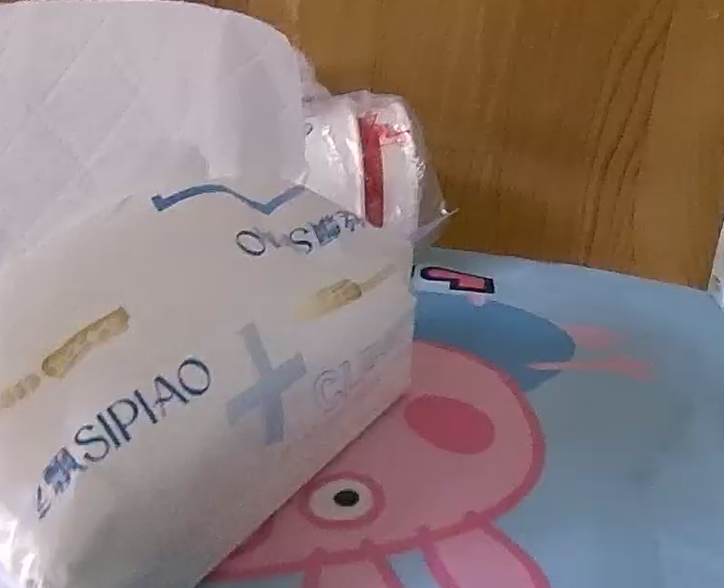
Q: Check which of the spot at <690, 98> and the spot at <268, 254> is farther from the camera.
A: spot at <690, 98>
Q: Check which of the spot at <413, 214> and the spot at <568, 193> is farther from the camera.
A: spot at <568, 193>
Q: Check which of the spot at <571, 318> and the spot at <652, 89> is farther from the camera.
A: spot at <652, 89>
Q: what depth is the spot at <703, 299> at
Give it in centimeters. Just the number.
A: 37.2
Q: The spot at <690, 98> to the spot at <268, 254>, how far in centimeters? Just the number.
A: 33.3
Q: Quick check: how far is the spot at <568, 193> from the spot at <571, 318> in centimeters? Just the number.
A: 14.6
